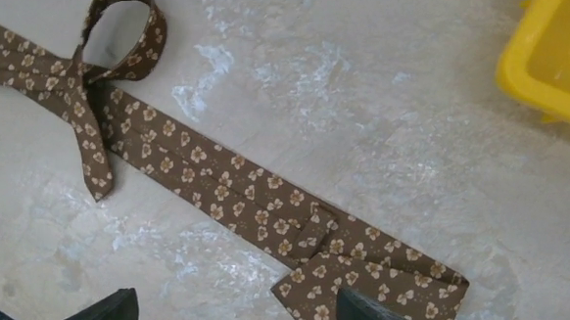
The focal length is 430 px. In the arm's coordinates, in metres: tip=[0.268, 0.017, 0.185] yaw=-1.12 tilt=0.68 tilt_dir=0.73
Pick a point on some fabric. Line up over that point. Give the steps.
Fabric: pixel (338, 253)
Spot straight below the gripper: (286, 214)
Gap right in the picture: about 0.039 m
Gap up in the picture: about -0.028 m
Picture right, in the arm's axes = (cos(yaw), sin(yaw)) = (cos(-1.12), sin(-1.12)) = (0.436, -0.900)
Picture up, in the arm's axes = (-sin(yaw), cos(yaw)) = (0.900, 0.436)
Move = gap right * picture right + gap up * picture up = 0.039 * (0.436, -0.900) + (-0.028) * (0.900, 0.436) = (-0.008, -0.047) m
New position = tip + move = (0.268, 0.017) + (-0.008, -0.047) = (0.260, -0.030) m
Length of the move = sqrt((-0.008)^2 + (-0.047)^2) = 0.048 m
Lined up already (within 0.02 m)? 0.048 >= 0.02, so no
